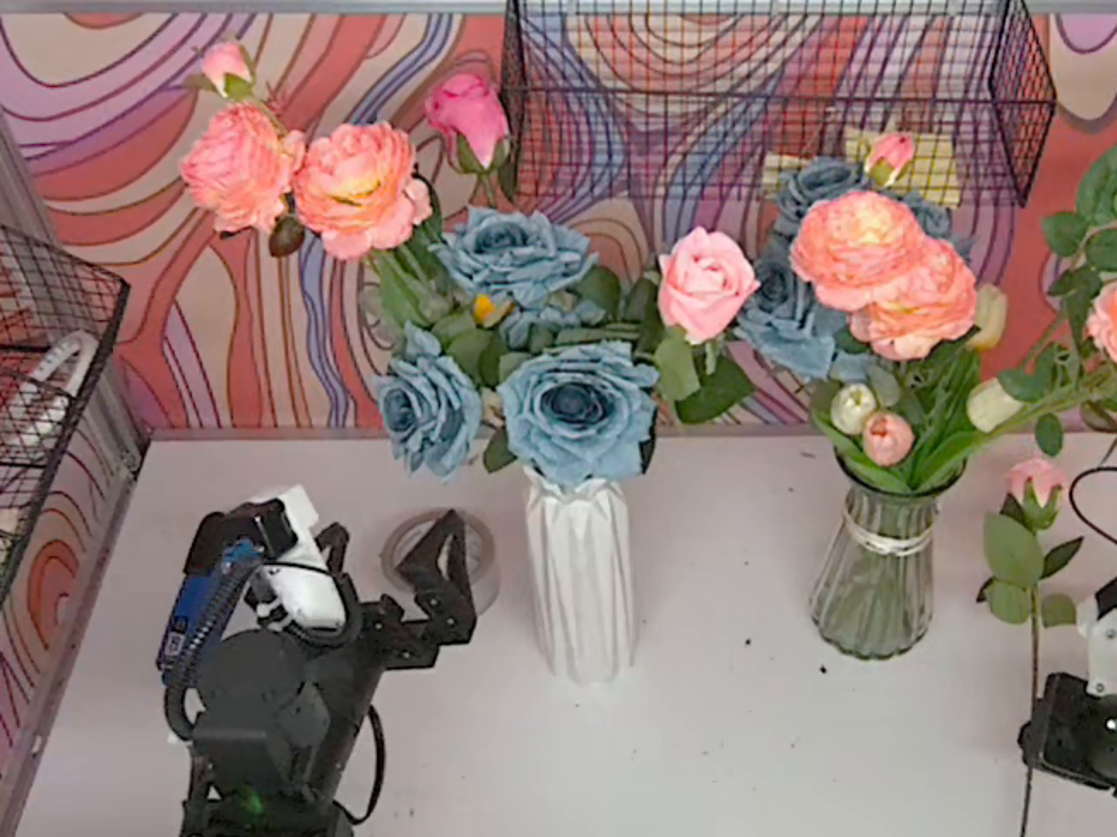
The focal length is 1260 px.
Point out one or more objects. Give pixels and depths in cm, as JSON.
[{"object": "clear glass vase", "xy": [874, 593], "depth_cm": 102.0}]
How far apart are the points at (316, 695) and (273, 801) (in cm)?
6.3
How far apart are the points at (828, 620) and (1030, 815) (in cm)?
23.5
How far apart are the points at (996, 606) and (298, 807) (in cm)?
57.2
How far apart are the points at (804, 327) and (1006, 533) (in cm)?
33.2
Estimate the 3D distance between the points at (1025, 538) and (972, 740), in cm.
17.1
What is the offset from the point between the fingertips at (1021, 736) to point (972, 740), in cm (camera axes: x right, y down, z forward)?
-2.6, 1.0, 5.2
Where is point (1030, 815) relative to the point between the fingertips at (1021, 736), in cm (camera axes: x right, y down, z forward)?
-0.3, 5.3, -3.5
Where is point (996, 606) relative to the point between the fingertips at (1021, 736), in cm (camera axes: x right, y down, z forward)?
-0.8, -9.8, 4.8
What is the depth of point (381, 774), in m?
0.797
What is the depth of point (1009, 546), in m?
1.033
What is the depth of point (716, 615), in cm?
108.7
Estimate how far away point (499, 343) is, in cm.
76.5
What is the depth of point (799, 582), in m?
1.119
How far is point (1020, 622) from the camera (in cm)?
100.7
